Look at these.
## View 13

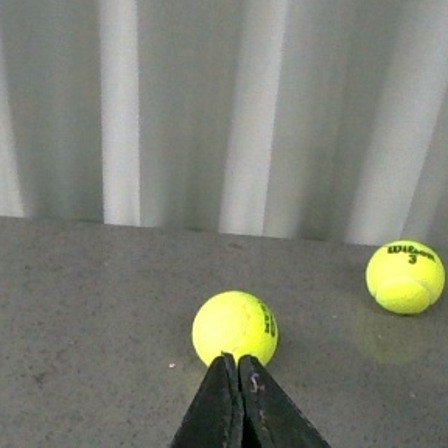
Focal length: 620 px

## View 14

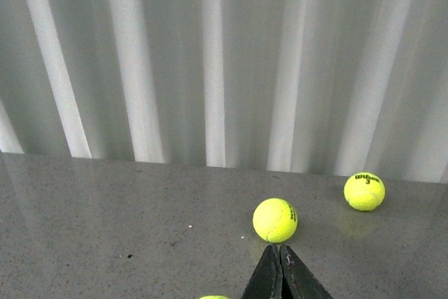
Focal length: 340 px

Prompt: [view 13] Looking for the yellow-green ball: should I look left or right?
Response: right

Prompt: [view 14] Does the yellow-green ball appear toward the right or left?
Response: right

